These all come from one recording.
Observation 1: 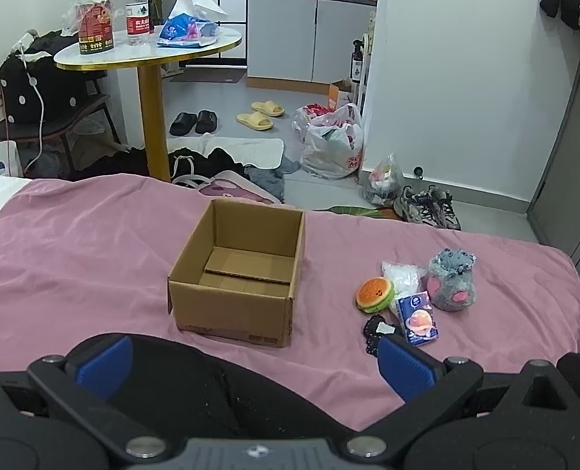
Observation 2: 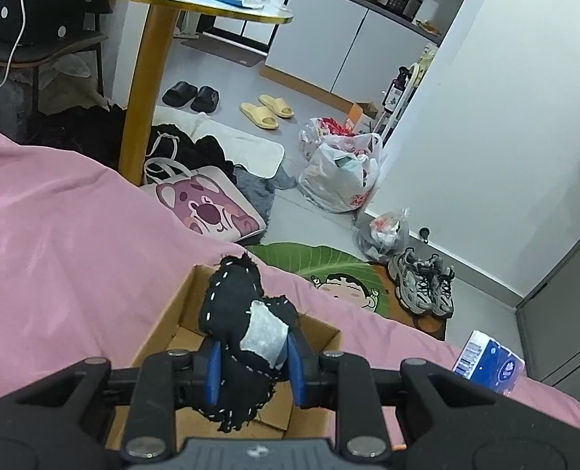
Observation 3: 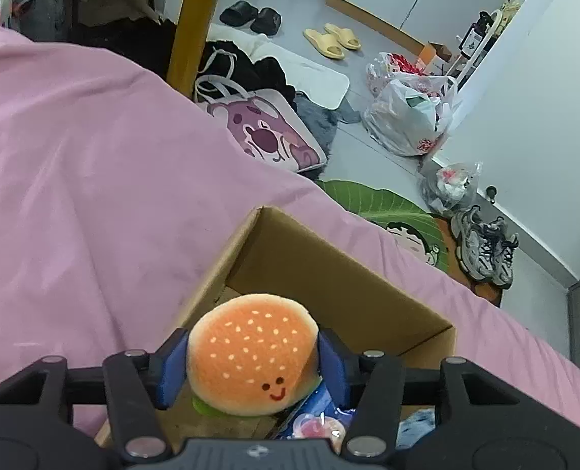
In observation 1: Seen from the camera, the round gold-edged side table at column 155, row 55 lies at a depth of 30.7 in.
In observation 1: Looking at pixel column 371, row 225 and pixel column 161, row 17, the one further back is pixel column 161, row 17.
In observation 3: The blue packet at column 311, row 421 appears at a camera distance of 8.6 in.
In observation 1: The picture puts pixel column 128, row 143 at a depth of 66.5 in.
